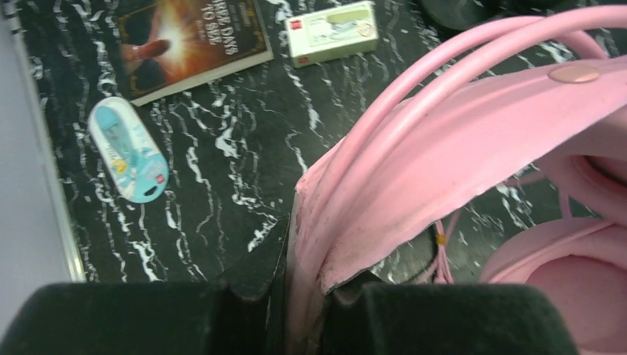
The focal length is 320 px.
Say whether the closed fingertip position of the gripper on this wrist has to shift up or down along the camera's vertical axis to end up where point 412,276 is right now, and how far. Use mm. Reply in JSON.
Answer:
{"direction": "down", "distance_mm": 103}

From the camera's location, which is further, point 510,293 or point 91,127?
point 91,127

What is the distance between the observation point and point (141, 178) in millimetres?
451

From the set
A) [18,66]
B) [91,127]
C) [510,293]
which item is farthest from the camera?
[18,66]

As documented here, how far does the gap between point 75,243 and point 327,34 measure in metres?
0.46

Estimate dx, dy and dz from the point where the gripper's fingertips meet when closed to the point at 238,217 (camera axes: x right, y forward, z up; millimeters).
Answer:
(-91, 283, -33)

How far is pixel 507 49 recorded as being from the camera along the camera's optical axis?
71 millimetres

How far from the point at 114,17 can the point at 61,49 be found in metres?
0.10

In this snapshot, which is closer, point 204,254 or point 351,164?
point 351,164

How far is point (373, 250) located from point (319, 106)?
0.37 metres

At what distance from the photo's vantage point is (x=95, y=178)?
46.1cm

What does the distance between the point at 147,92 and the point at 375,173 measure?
454mm

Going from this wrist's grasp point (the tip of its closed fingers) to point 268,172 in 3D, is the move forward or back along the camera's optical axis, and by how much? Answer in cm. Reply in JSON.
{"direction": "forward", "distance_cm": 28.3}

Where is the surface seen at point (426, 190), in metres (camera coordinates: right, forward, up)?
(0.028, 0.076, -0.002)

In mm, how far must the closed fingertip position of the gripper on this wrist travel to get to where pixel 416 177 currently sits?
79

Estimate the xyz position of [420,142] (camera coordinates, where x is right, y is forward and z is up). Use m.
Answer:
(0.029, 0.082, 0.010)

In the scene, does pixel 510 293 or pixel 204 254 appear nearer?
pixel 510 293

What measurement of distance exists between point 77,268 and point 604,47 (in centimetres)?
76.4

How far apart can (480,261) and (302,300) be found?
38.3cm

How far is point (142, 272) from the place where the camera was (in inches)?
17.38

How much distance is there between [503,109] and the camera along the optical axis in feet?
0.26

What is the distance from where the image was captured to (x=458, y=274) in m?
0.39

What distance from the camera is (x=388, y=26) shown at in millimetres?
430

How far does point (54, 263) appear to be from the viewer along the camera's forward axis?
46.4 cm

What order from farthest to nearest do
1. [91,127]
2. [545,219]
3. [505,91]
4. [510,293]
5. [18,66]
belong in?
[18,66], [91,127], [545,219], [505,91], [510,293]

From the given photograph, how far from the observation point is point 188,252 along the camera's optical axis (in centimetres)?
43.6

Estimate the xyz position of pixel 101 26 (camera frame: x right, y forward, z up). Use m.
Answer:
(-0.315, 0.482, 0.236)
